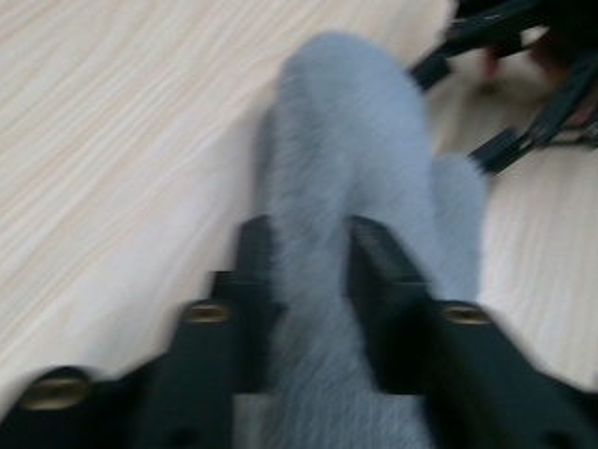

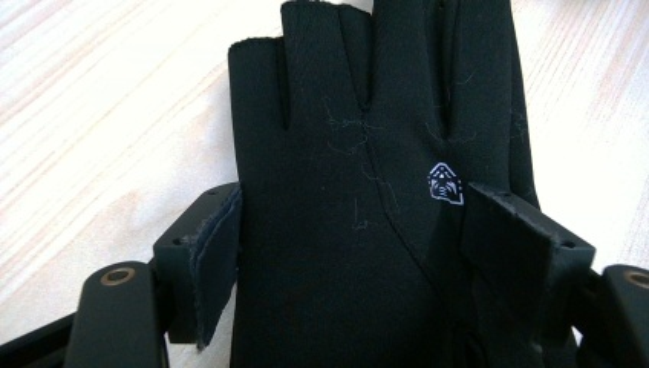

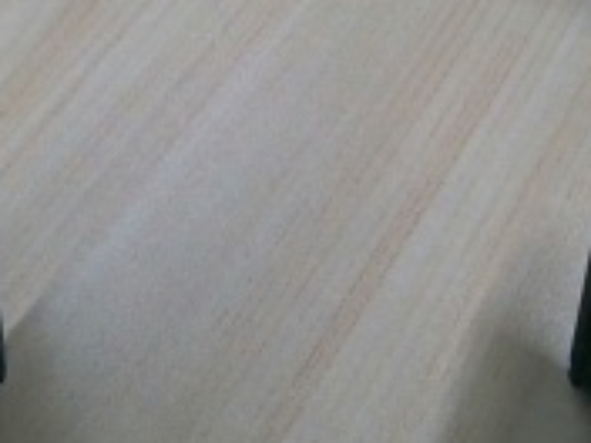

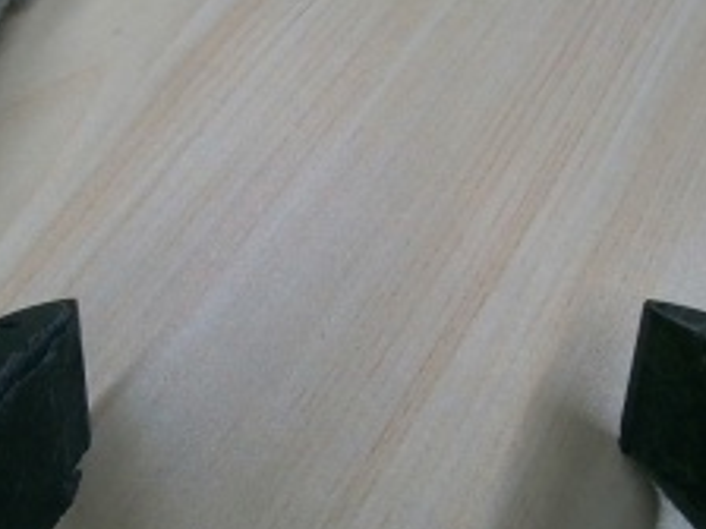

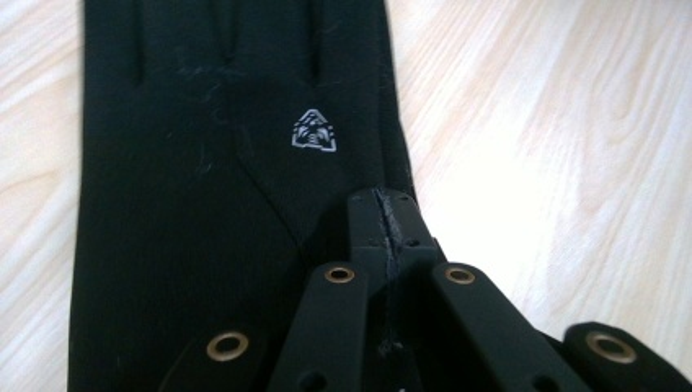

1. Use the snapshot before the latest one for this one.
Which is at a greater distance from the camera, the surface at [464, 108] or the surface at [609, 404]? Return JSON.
{"answer": "surface at [464, 108]"}
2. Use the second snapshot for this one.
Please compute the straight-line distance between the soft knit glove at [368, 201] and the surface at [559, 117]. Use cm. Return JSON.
{"answer_cm": 9.7}
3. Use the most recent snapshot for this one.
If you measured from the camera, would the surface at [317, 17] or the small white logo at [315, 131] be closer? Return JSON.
{"answer": "small white logo at [315, 131]"}
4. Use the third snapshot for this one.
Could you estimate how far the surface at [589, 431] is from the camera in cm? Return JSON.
{"answer_cm": 10.6}
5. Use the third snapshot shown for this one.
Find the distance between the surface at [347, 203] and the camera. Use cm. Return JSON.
{"answer_cm": 11.9}
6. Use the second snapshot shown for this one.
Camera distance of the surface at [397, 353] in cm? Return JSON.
{"answer_cm": 8.7}
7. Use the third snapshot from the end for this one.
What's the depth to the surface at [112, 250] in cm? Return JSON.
{"answer_cm": 11.1}
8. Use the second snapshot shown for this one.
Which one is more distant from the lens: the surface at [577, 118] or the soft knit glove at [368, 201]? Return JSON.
{"answer": "surface at [577, 118]"}
